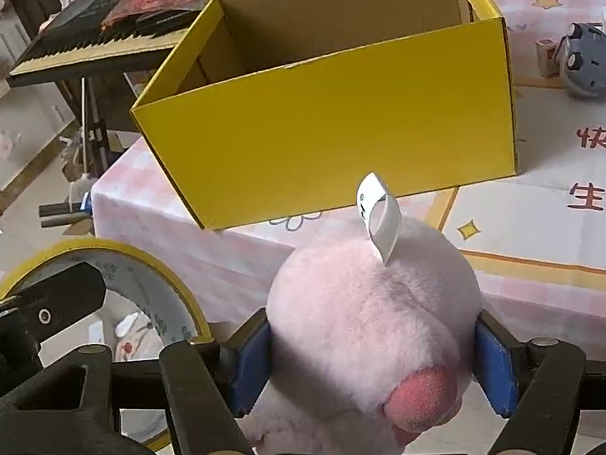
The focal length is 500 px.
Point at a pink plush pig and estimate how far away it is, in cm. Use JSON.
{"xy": [371, 348], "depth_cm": 10.9}
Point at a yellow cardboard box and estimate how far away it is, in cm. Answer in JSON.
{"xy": [297, 88], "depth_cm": 29.0}
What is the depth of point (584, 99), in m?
0.383
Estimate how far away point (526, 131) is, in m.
0.371
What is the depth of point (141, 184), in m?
0.453
